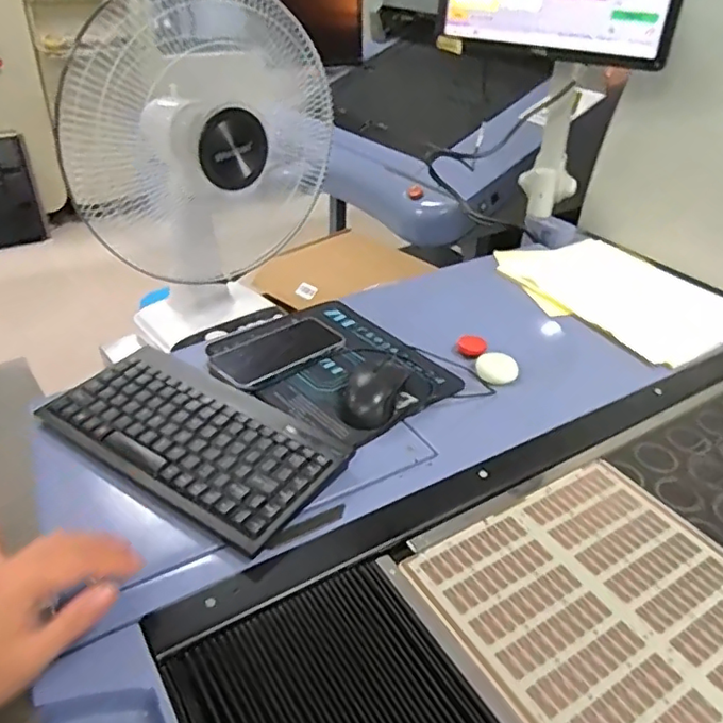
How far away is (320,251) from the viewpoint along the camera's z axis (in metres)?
1.500

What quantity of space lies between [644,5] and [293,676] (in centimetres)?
93.6

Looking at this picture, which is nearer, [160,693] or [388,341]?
[160,693]

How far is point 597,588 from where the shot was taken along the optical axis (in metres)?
0.506

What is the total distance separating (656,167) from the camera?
1011 mm

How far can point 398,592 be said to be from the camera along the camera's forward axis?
1.630ft

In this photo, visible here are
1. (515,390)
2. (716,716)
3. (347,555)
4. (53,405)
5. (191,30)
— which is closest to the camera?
(716,716)

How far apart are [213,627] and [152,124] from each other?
3.457 feet

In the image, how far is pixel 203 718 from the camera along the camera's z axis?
430mm

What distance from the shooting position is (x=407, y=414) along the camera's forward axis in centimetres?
67.4

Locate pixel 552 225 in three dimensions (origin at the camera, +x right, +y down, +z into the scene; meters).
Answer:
(0.336, -0.239, 1.096)

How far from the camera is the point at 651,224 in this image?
3.364ft

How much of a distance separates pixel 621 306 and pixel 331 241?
79.4 centimetres

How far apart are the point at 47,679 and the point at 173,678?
0.273 feet

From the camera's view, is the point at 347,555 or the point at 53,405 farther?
the point at 53,405

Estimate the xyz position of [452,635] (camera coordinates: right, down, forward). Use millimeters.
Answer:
(68, 206, 468)

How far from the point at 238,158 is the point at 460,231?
0.836 metres

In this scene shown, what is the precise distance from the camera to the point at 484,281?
0.938 m

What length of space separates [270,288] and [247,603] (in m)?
1.058

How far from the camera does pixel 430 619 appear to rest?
478 mm

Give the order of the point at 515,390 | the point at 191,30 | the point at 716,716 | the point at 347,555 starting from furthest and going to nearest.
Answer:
the point at 191,30
the point at 515,390
the point at 347,555
the point at 716,716

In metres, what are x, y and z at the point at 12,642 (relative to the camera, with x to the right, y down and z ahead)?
(-0.220, 0.177, 0.392)

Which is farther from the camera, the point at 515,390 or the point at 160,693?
the point at 515,390
